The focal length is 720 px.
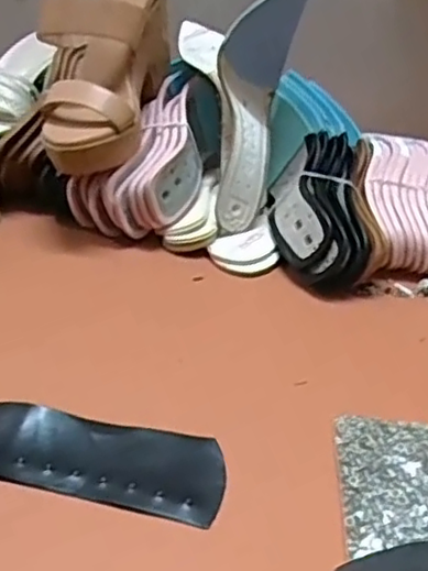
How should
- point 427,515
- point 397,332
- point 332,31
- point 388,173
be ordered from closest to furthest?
point 427,515 → point 397,332 → point 388,173 → point 332,31

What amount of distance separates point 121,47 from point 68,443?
38.9cm

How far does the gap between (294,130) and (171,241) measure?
0.17 meters

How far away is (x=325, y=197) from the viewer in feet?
2.14

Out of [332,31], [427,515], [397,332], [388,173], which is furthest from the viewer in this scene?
[332,31]

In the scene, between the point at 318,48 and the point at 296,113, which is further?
the point at 318,48

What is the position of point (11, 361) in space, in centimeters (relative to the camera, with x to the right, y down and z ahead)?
(-15.2, 5.7, 53.0)

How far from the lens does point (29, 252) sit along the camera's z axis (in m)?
0.64

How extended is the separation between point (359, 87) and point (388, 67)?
0.04 m

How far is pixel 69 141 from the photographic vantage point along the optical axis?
0.62m

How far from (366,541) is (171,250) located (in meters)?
0.34

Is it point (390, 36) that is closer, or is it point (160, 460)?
point (160, 460)

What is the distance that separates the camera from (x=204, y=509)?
0.41m

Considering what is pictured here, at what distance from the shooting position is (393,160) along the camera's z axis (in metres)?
0.73

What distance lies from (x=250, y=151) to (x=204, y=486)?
36.5 centimetres

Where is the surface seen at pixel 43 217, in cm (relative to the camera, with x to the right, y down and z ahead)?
(-16.4, -6.5, 69.1)

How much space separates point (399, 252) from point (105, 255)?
26.7 centimetres

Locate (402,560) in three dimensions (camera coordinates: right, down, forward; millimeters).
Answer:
(96, 140, 357)

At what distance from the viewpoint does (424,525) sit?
0.41 m

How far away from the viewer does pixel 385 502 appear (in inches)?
16.58

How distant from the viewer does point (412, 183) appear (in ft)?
2.31

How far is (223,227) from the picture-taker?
67.6 cm

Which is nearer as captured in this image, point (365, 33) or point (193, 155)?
point (193, 155)
